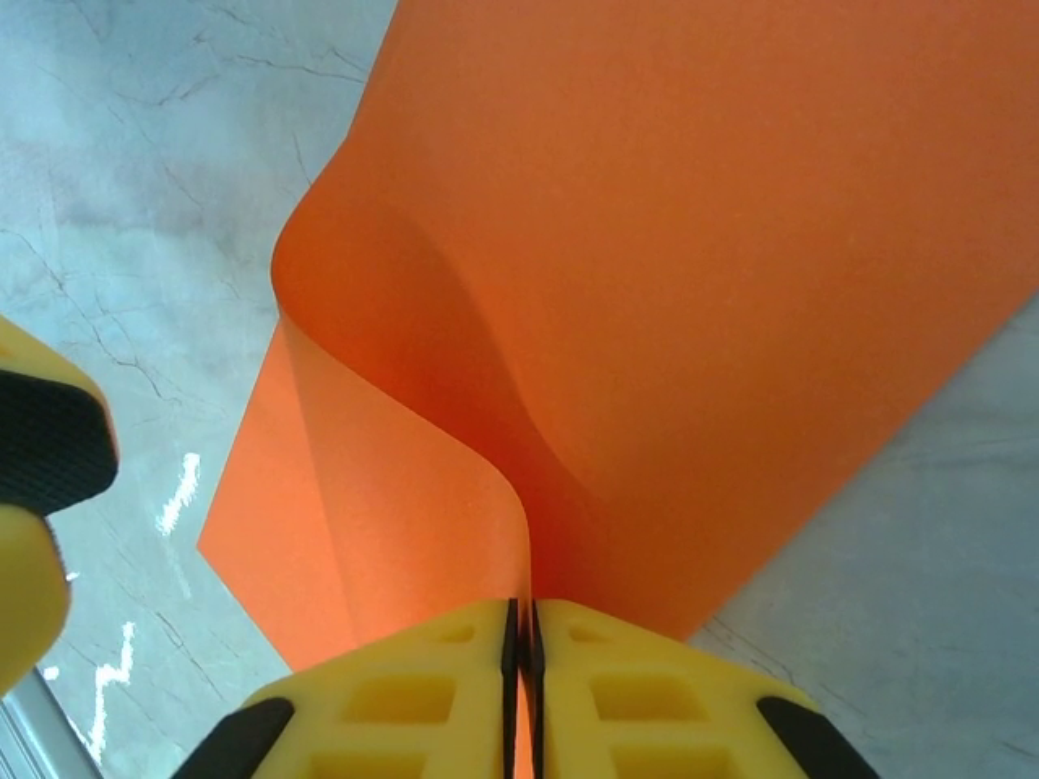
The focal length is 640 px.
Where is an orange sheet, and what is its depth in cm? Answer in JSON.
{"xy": [666, 252], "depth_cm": 8.5}
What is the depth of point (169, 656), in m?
0.180
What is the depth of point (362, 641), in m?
0.133
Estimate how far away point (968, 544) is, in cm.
7.2
